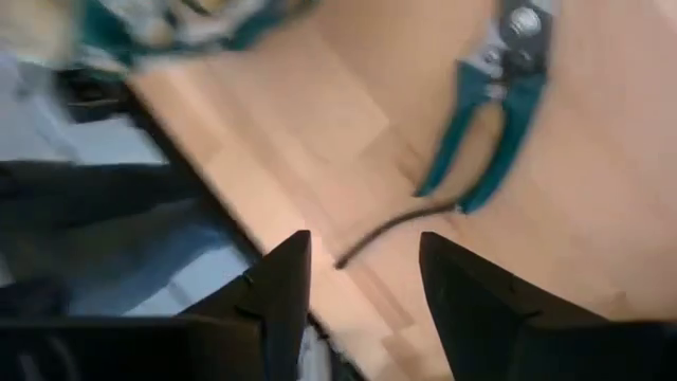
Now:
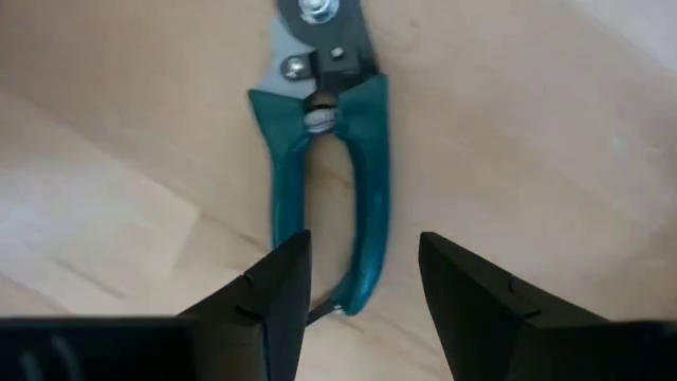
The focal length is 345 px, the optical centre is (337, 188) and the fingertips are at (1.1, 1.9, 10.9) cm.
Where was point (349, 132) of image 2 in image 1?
[510, 104]
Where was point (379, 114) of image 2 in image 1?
[532, 99]
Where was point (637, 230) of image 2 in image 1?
out of view
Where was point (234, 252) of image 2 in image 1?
[401, 156]
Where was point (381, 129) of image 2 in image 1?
[529, 108]
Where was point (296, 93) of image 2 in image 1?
[486, 69]
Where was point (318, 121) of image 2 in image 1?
[494, 89]
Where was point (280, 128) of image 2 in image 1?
[468, 90]
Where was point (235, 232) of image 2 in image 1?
[406, 143]
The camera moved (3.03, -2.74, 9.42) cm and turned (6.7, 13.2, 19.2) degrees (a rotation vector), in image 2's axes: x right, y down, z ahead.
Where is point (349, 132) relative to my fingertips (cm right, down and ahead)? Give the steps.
Match in image 1: (510, 104)
Lens distortion: small
Without the rotation = (510, 104) rotated by (-6.7, -13.2, -19.2) degrees = (391, 115)
Disparity in x = 391 - 349 = 42 px
Pixels from centre = 391 - 337 = 54 px
Depth = (focal length · move right - pixels from centre · move ahead) / disparity = (345 · 3.03 - 54 · 9.42) / 42 = (1045.35 - 508.68) / 42 = 536.67 / 42 = 12.8 cm
Right of the camera = (x - centre x) · depth / focal length = (349 - 337) · 12.8 / 345 = 0.4 cm
Down from the camera = (y - centre y) · depth / focal length = (132 - 188) · 12.8 / 345 = -2.1 cm
From the fingertips = (right, down, depth) - fingertips = (0.4, -2.1, 12.8) - (1.1, 1.9, 10.9) = (-0.7, -4.0, 1.9) cm
Between the fingers? no
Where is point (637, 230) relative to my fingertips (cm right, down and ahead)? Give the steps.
Match in image 1: out of view, so can't triangulate
Depth ≈ 13.1 cm
Right of the camera ≈ 11.6 cm
Down from the camera ≈ 1.6 cm
From the fingertips = (right, down, depth) - fingertips = (11.6, 1.6, 13.1) - (1.1, 1.9, 10.9) = (10.5, -0.3, 2.2) cm
Between the fingers? no
